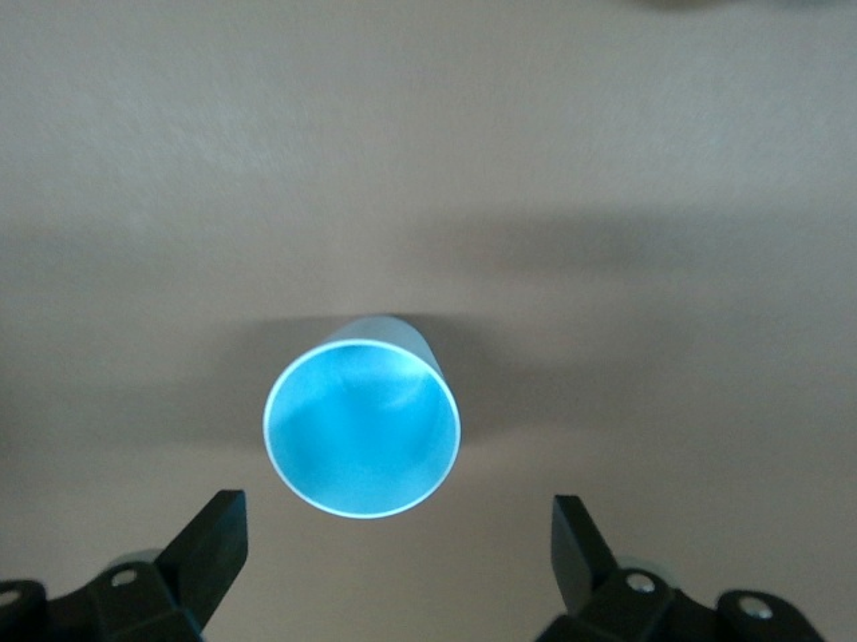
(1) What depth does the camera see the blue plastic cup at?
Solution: The camera is 0.276 meters from the blue plastic cup.
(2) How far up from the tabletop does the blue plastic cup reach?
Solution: I'd say 0.077 meters.
